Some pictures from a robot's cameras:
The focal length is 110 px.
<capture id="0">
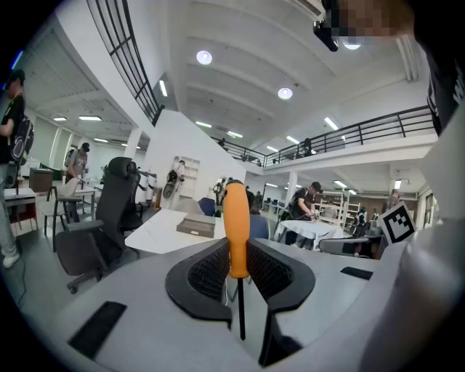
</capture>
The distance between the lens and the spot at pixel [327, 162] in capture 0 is 9.4 feet.
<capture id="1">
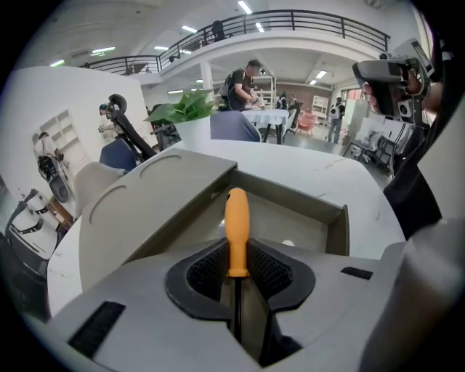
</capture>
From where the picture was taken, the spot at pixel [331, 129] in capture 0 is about 14.8 feet away.
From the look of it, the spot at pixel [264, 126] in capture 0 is 21.7 feet from the camera.
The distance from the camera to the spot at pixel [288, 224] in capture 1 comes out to 0.4 feet.
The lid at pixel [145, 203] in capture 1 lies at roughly 0.4 feet from the camera.
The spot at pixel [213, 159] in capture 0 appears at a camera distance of 13.1 feet.
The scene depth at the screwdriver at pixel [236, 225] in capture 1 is 0.3 feet.
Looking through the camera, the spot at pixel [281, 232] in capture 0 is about 5.6 feet away.
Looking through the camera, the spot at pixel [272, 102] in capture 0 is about 15.4 feet away.
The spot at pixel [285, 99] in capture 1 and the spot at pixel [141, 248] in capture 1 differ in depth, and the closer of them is the spot at pixel [141, 248] in capture 1.
